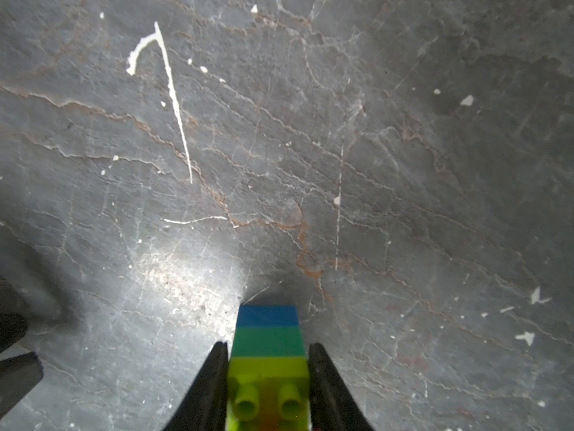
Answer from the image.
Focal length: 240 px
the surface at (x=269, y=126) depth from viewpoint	11.5 centimetres.
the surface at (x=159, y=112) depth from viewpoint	11.0 centimetres.
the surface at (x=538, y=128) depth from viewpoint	12.6 centimetres.
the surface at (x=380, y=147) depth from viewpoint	12.1 centimetres.
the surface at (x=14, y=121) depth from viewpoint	10.5 centimetres.
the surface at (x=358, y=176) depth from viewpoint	12.2 centimetres.
